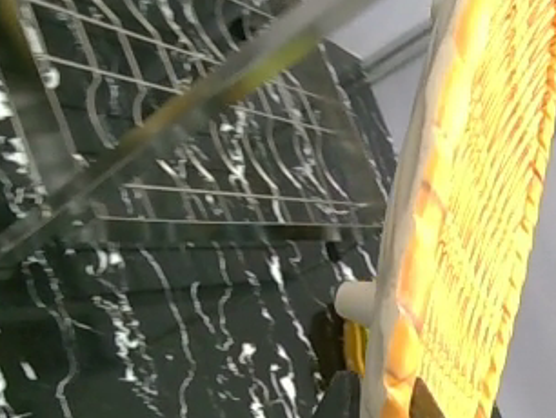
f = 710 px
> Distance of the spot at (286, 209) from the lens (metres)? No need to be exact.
0.69 m.
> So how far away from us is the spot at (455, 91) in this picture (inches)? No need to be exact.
4 in.
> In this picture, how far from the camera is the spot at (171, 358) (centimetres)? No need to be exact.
48 cm.
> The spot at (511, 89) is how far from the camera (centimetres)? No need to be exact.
21 cm.
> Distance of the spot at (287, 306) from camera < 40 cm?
No.
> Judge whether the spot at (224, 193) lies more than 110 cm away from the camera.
No.
